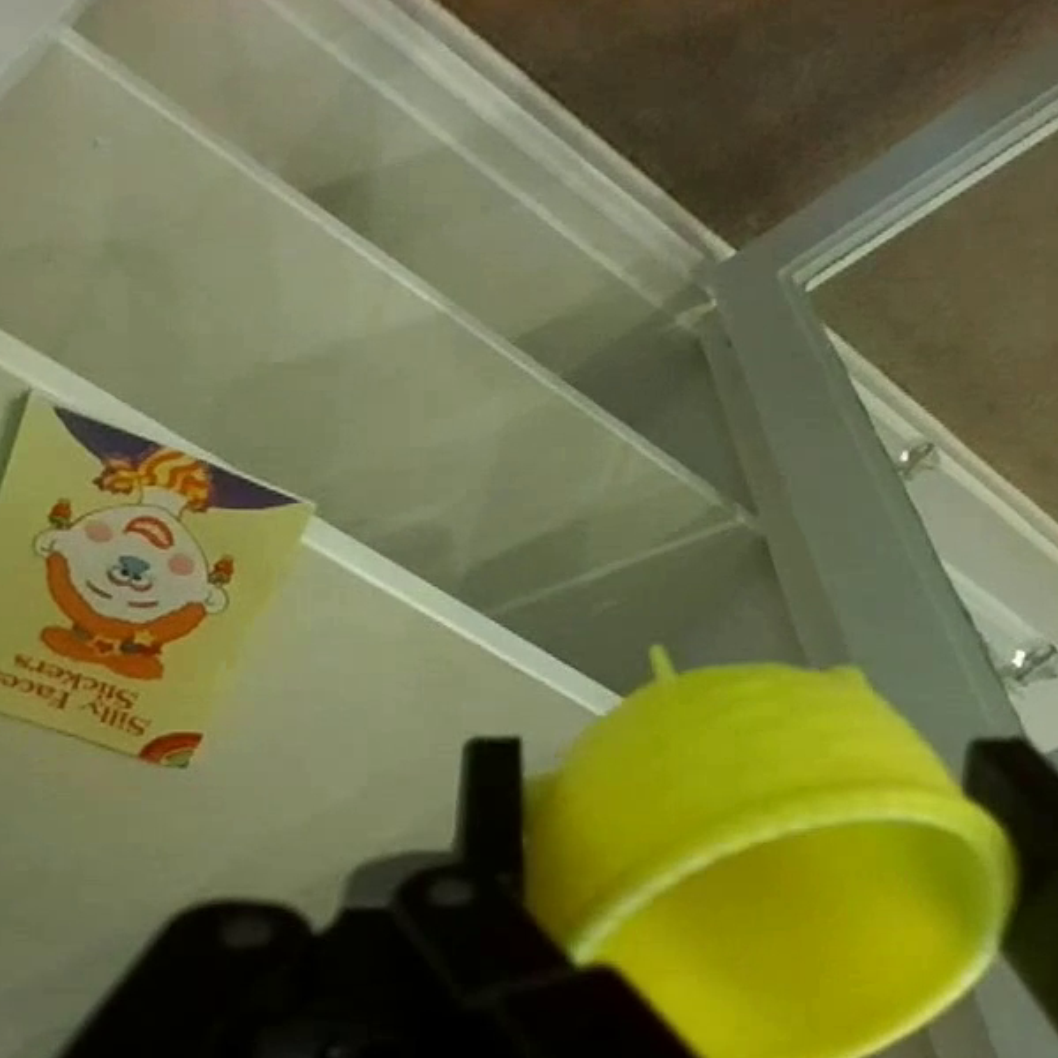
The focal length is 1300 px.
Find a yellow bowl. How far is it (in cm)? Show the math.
Location: (732, 919)
Endpoints: (608, 713), (930, 1018)
Size in the image = √((930 - 608)² + (1018 - 713)²) = 444 px
True size ≈ 5.6 cm
Distance = focal length × true size / size in the image = 1300 × 5.6 / 444 = 16.4 cm
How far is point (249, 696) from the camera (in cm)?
52.3
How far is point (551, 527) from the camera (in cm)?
81.6
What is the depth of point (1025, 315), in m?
1.17
